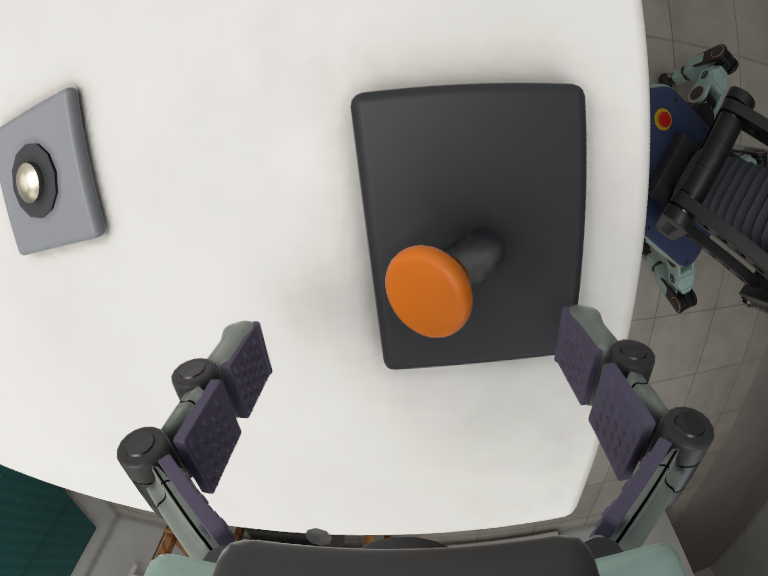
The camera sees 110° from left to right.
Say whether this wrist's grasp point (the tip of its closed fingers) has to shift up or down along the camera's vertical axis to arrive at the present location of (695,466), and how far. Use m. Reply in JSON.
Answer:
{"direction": "down", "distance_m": 0.023}

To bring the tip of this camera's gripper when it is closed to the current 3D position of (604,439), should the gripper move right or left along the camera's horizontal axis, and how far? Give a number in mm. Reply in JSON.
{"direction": "right", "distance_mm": 53}

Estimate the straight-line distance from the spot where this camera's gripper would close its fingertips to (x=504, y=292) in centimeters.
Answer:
4.8

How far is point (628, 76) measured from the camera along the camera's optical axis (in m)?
0.13

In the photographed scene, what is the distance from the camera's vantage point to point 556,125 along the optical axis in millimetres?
130

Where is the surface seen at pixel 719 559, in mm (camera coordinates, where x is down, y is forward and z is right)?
(2506, 2127, 3096)

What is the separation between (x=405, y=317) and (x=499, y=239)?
4.6 cm

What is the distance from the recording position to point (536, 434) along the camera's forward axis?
21.4 cm

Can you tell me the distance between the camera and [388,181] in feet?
0.47

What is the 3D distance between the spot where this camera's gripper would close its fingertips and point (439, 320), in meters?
0.03

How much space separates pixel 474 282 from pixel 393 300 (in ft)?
0.09

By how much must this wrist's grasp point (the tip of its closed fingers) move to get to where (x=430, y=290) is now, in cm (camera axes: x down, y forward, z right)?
(-1.8, -3.0, 0.3)

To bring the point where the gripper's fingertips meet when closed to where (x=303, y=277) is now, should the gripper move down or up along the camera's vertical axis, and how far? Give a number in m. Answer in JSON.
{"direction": "up", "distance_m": 0.023}

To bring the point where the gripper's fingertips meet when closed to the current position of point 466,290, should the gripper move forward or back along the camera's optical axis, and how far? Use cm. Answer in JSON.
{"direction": "back", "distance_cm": 3.4}

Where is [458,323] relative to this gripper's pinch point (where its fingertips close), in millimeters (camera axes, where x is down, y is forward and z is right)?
(-9, -30, 11)

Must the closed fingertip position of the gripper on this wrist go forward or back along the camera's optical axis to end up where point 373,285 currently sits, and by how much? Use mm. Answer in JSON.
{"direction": "forward", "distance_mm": 27}

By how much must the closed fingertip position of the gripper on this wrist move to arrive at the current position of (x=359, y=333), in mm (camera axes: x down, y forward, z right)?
(3, 51, -21)

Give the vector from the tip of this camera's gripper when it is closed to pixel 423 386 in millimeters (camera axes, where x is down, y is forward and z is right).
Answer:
(32, 63, 11)

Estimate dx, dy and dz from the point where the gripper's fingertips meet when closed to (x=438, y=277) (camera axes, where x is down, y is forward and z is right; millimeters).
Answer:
(-22, -33, 5)

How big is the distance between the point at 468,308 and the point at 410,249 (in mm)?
23
